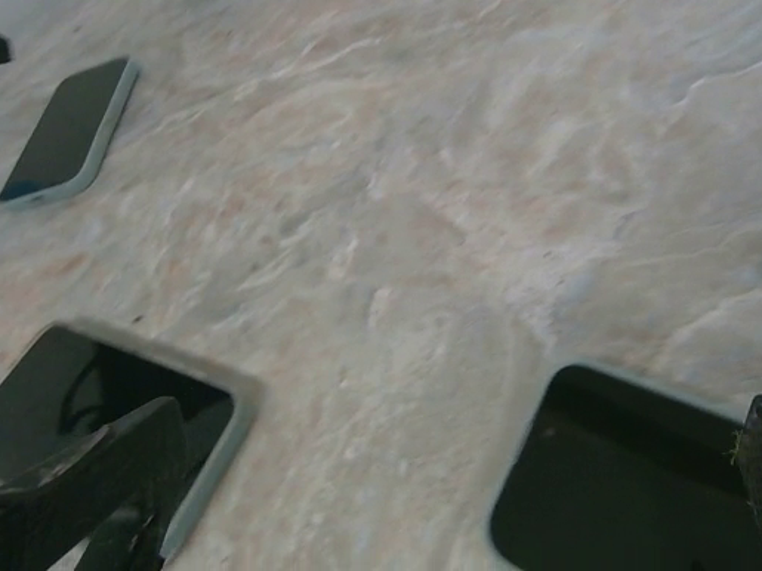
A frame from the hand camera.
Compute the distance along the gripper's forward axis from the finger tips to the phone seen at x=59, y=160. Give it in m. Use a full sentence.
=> Depth-wise, along the approach, the phone seen at x=59, y=160 lies in front of the fingers by 0.309 m.
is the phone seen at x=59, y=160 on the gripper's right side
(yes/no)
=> No.
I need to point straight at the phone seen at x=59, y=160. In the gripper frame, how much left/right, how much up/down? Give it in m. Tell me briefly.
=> You'd move 0.284 m to the left and 0.069 m down.
